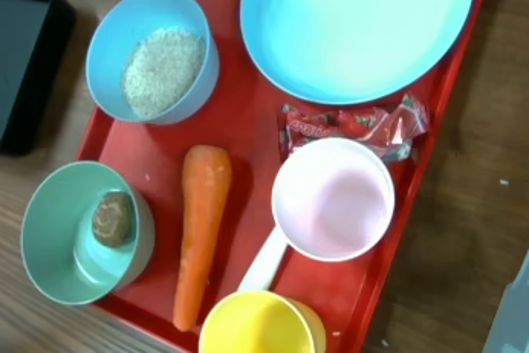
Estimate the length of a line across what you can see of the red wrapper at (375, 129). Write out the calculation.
Real size ≈ 10.8 cm
Endpoints: (281, 138), (429, 125)
Size in pixels = √((429 − 281)² + (138 − 125)²) = 149 px
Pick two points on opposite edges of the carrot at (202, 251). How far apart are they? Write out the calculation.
Real size ≈ 13.3 cm
Endpoints: (198, 313), (209, 147)
Size in pixels = √((209 − 198)² + (313 − 147)²) = 166 px
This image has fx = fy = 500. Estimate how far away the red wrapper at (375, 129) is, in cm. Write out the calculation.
Depth = focal length × real size / size in pixels = 500 × 10.8 / 149 = 36.2 cm
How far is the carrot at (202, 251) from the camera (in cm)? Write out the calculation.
Depth = focal length × real size / size in pixels = 500 × 13.3 / 166 = 40.1 cm
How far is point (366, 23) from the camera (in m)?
0.40
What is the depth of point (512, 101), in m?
0.36
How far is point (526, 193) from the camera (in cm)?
34.9
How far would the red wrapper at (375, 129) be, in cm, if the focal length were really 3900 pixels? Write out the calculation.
Depth = focal length × real size / size in pixels = 3900 × 10.8 / 149 = 282.7 cm
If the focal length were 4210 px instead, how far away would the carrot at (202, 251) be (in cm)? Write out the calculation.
Depth = focal length × real size / size in pixels = 4210 × 13.3 / 166 = 337.3 cm
